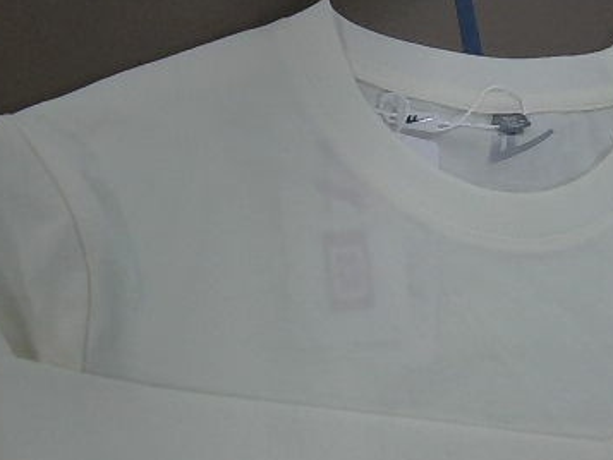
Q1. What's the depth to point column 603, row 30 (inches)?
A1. 15.3 in

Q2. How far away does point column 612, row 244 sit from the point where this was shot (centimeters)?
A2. 35.2 cm

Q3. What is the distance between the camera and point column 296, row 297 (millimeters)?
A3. 292 mm

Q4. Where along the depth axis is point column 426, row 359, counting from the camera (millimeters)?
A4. 304 mm

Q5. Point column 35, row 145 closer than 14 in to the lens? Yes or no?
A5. Yes

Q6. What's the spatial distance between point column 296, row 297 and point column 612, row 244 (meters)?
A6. 0.155 m

